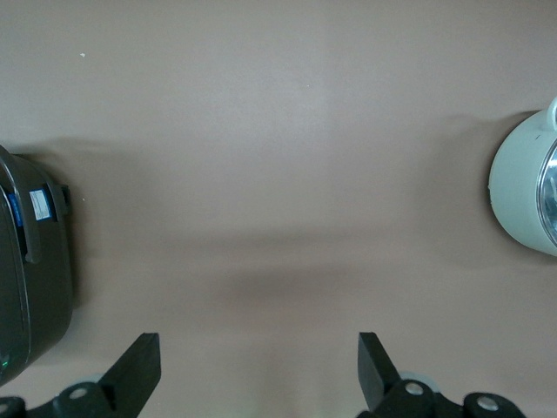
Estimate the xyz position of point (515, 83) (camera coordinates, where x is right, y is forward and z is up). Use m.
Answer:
(0.392, 0.559, 0.217)

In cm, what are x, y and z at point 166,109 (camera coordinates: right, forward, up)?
(-19.6, 57.6, 17.8)

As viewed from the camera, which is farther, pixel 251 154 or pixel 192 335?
pixel 192 335

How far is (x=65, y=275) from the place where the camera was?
1.859 feet

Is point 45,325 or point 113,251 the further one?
point 113,251

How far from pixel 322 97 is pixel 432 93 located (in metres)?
0.186

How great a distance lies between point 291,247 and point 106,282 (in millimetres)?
354

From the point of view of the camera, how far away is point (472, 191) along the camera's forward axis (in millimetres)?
591

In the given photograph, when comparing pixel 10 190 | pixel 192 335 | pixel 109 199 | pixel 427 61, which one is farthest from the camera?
pixel 192 335

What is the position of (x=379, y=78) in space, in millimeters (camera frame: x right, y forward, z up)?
(165, 562, 224)

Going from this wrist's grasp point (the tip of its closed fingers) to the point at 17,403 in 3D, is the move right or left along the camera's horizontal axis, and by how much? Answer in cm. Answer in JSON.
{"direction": "left", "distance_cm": 6.5}

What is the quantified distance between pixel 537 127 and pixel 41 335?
2.645 ft

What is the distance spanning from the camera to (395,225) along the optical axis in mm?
604

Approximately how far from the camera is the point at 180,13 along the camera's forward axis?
0.550 m

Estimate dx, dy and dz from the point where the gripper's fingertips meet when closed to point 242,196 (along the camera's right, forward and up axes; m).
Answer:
(-0.058, 0.435, 0.091)

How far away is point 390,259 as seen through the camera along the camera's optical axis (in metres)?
0.615

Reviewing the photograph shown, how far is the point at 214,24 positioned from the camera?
55.2cm

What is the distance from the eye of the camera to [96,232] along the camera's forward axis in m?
0.615

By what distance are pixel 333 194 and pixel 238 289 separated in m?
0.248

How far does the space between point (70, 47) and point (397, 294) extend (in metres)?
0.716

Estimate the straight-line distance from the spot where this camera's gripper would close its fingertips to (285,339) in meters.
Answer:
0.513

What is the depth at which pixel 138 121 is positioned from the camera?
580 mm

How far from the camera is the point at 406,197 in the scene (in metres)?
0.595

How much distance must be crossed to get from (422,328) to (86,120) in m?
0.718

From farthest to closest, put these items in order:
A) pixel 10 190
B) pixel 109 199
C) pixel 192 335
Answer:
pixel 192 335 > pixel 109 199 > pixel 10 190

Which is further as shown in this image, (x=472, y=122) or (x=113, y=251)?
(x=113, y=251)

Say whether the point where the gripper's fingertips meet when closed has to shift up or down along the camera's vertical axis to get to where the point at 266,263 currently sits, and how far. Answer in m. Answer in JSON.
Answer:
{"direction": "down", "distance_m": 0.030}
